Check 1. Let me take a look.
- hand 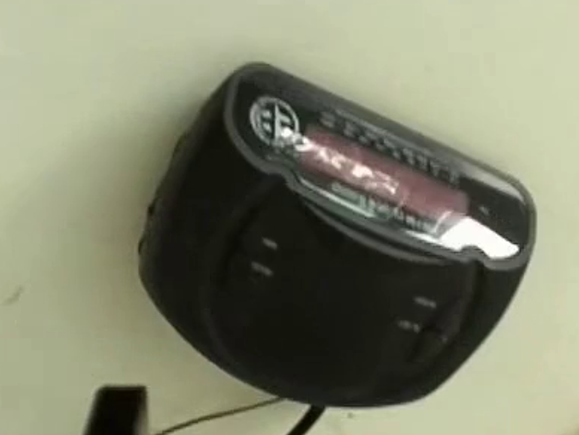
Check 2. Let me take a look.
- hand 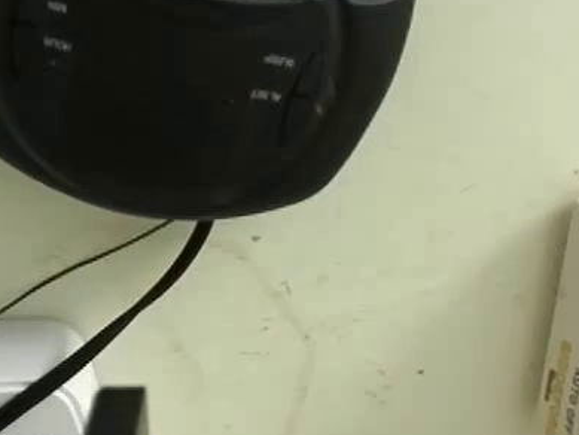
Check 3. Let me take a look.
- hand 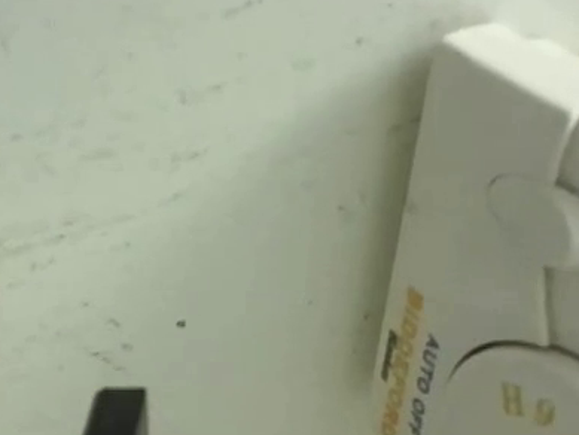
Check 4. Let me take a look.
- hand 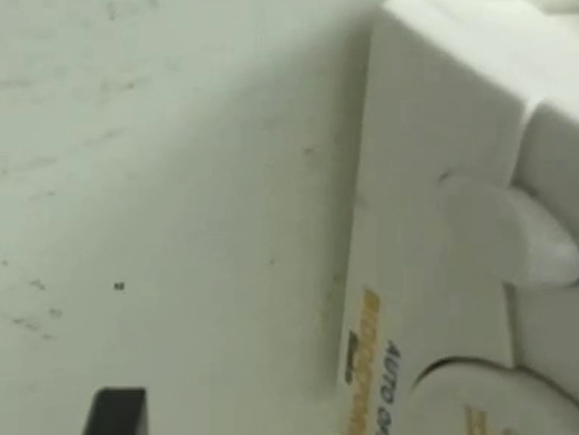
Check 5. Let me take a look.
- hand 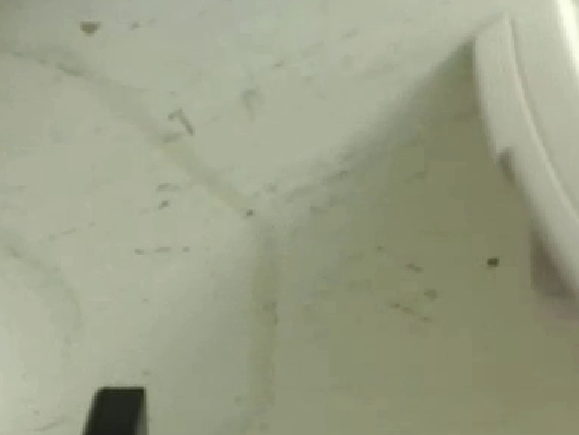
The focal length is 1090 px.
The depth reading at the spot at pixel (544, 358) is 23.9 centimeters.
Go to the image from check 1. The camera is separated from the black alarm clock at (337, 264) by 37.9 centimeters.
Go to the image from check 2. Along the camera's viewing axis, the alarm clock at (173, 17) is 29.6 centimeters out.
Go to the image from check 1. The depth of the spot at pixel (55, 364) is 43.7 centimeters.
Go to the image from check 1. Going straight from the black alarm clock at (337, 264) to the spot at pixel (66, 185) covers 10.8 centimeters.
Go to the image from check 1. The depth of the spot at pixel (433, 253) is 38.5 centimeters.
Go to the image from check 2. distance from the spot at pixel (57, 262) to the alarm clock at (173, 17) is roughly 12.2 centimeters
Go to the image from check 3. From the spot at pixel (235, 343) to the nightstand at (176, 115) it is 6.6 centimeters.
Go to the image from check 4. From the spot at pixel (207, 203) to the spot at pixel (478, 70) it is 6.2 centimeters.
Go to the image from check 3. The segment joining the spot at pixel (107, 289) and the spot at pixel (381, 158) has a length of 6.8 centimeters.
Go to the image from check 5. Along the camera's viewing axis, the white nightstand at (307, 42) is 18.9 centimeters out.
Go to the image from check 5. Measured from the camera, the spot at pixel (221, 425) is 25.2 centimeters away.
